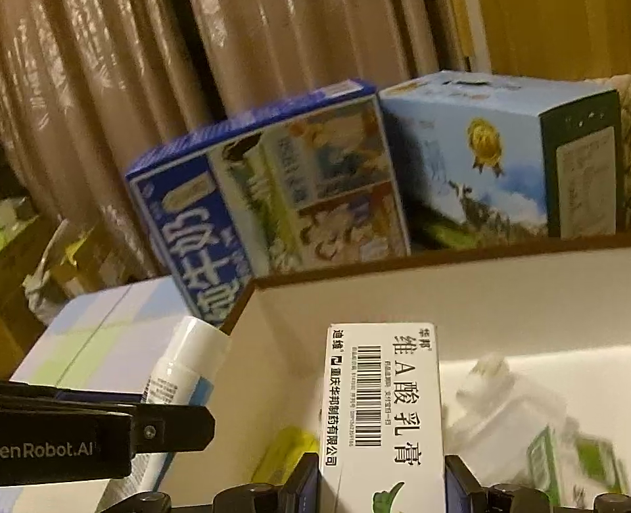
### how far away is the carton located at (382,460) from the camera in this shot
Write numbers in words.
five inches

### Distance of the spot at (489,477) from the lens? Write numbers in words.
thirteen inches

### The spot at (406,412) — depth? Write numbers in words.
five inches

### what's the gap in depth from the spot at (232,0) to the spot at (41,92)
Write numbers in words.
ten inches

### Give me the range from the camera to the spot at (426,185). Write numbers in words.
twenty-two inches

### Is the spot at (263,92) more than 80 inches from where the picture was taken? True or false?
false

